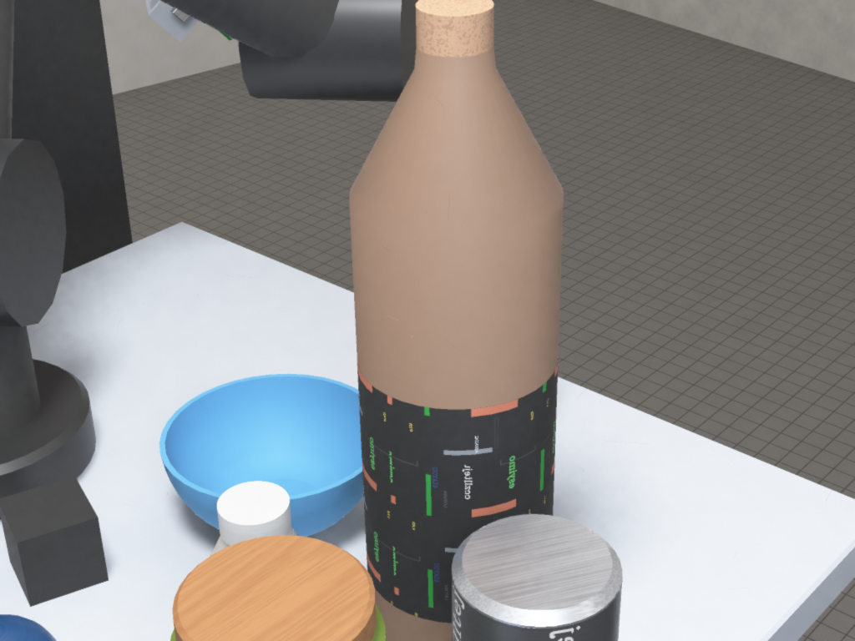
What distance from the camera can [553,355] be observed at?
1.928ft

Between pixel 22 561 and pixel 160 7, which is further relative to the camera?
pixel 160 7

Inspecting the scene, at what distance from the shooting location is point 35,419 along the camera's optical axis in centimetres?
78.6

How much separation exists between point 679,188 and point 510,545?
271.8cm

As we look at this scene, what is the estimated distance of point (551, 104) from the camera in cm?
365.8

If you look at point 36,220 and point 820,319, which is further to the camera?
point 820,319

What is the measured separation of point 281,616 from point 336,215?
2.622 meters

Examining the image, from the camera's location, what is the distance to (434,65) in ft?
1.733

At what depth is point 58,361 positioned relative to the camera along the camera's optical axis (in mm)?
909

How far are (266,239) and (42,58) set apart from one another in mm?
1931

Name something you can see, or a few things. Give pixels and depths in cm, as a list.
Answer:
- bottle (452, 318): 54.7 cm
- bowl (270, 446): 79.5 cm

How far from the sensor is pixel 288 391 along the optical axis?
0.795 meters

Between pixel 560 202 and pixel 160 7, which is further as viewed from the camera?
pixel 160 7

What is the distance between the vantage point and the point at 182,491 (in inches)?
27.97

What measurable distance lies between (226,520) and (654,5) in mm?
3927

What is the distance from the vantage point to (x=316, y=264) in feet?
9.423

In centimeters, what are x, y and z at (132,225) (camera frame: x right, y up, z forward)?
(-65.0, 20.9, 305.3)

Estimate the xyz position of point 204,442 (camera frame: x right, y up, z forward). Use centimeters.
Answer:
(-12.5, -6.9, 77.6)
